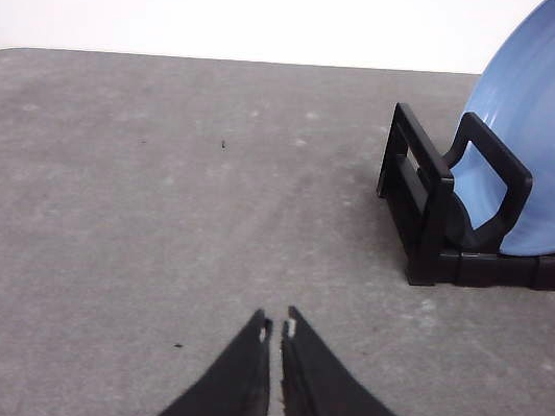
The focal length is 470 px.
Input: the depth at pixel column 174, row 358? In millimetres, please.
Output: 250
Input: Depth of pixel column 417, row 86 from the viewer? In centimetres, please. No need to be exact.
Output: 67
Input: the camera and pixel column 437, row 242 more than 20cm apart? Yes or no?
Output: yes
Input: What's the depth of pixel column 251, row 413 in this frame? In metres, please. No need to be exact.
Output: 0.08
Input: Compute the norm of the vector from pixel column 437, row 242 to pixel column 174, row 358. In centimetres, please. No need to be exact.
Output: 17
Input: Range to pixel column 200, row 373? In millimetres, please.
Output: 243
